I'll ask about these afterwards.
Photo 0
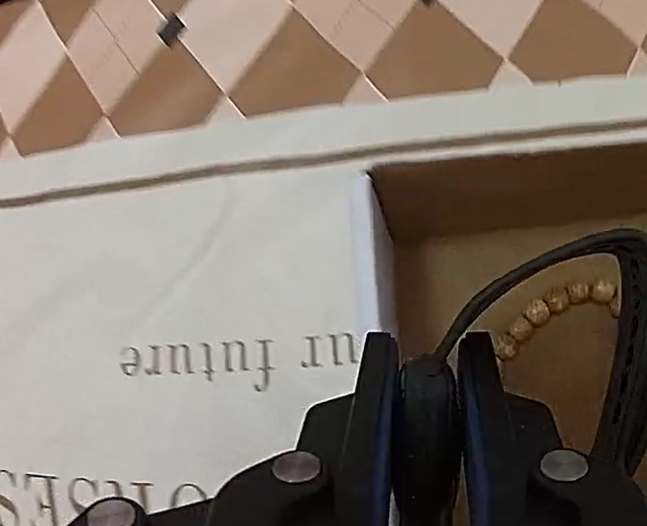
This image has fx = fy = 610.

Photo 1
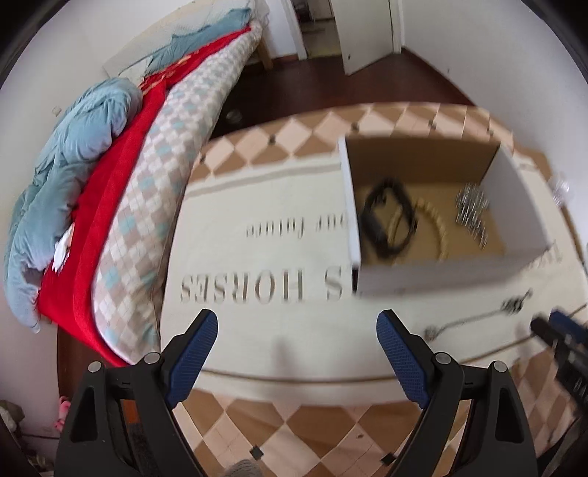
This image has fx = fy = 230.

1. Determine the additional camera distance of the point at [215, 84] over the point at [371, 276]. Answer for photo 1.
39cm
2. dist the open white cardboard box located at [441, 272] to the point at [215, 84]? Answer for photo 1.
75cm
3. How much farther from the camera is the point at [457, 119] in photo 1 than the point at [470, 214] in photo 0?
5cm
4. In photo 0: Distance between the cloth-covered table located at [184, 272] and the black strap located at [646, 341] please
18cm
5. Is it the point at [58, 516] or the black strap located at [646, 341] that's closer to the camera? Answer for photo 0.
the black strap located at [646, 341]
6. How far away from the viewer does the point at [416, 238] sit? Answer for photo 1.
19cm
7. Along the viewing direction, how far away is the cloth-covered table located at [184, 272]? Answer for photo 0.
24cm
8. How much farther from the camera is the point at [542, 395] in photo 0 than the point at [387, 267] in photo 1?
8cm
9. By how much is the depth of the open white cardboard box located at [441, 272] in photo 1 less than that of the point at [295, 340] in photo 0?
9cm
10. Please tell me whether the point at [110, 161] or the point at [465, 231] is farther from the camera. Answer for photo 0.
the point at [110, 161]
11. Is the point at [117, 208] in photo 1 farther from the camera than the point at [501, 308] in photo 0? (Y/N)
Y
